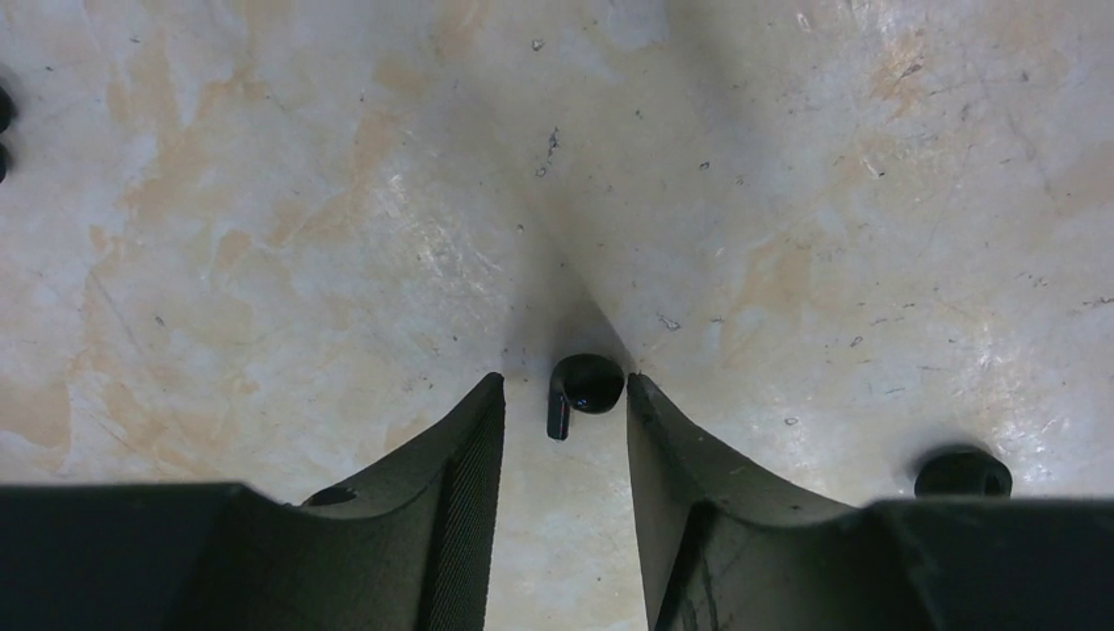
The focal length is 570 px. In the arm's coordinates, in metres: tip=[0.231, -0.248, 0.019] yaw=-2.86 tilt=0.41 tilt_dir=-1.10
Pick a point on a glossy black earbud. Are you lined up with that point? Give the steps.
Glossy black earbud: pixel (585, 384)
Spot straight below the gripper: (566, 388)
Offset right in the image ≈ 0.005 m
Offset up in the image ≈ 0.001 m
Image right, in the arm's axes = (cos(yaw), sin(yaw)) = (cos(-2.86), sin(-2.86)) = (-0.961, -0.278)
Image up, in the arm's axes = (-sin(yaw), cos(yaw)) = (0.278, -0.961)
Move = offset right · image right + offset up · image up = 0.005 · (-0.961, -0.278) + 0.001 · (0.278, -0.961) = (-0.005, -0.002) m
Goal = tip + move = (0.231, -0.248) + (-0.005, -0.002) = (0.226, -0.250) m
Length of the move = √((-0.005)² + (-0.002)²) = 0.005 m
Lined up (within 0.02 m)? 0.005 < 0.02, so yes
